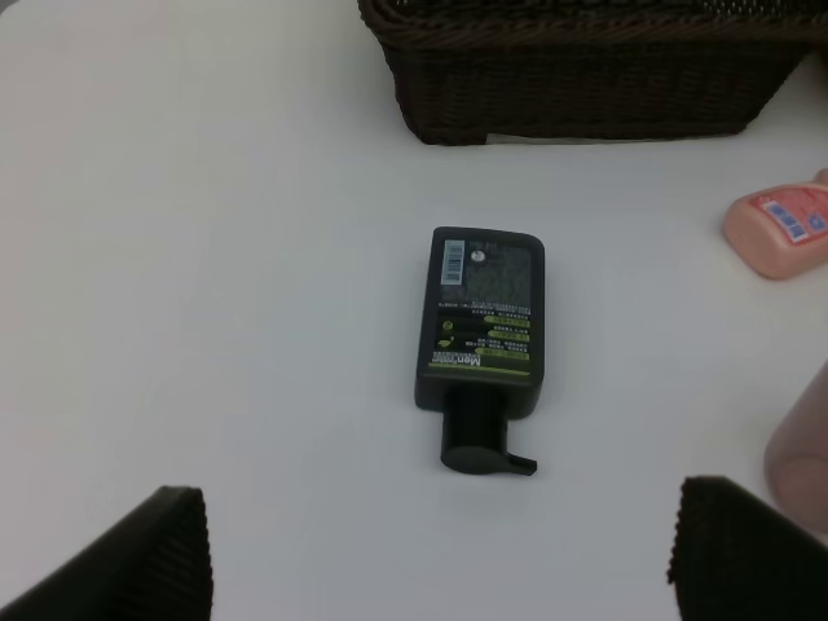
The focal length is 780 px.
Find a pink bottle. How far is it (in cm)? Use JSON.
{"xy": [782, 230], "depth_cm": 44.5}
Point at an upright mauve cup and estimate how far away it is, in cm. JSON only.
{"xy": [802, 446], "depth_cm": 35.8}
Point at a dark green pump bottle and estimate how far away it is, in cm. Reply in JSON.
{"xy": [481, 338], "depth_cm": 39.8}
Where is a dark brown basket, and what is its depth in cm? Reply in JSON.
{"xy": [584, 76], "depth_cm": 47.2}
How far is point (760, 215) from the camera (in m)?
0.454
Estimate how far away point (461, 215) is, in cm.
49.2
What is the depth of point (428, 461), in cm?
39.5
